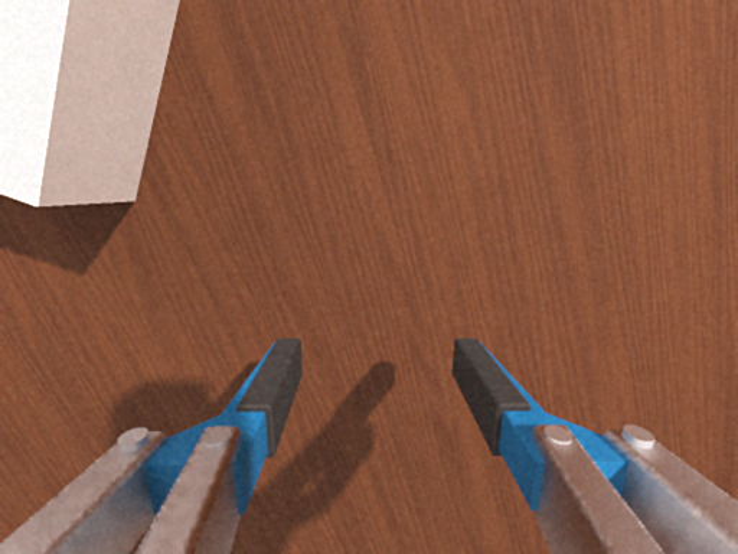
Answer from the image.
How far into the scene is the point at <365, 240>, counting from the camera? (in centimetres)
13.8 centimetres
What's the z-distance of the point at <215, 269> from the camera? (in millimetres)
139 millimetres
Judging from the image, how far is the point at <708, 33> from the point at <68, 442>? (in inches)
12.6 inches
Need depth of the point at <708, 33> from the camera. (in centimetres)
12.3 centimetres
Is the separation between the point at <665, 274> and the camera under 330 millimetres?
Yes
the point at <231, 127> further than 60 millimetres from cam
Yes
